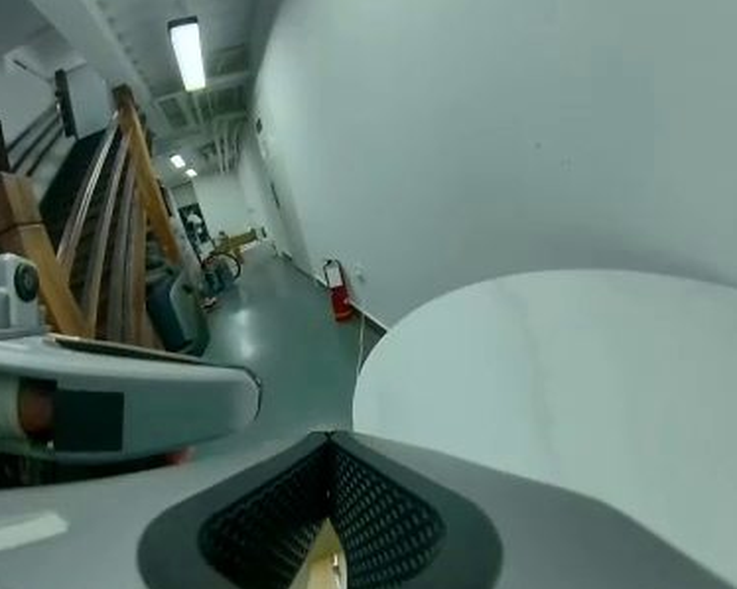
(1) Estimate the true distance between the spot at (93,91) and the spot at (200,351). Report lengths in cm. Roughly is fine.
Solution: 375 cm
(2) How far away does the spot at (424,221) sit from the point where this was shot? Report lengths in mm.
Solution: Around 1014 mm.
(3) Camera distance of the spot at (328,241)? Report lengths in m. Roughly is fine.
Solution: 2.11 m from the camera.
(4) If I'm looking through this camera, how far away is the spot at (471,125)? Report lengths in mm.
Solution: Somewhere near 672 mm.
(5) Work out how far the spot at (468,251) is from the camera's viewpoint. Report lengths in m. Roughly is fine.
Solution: Roughly 0.87 m from the viewpoint.
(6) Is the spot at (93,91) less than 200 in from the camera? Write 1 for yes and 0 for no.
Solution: 1
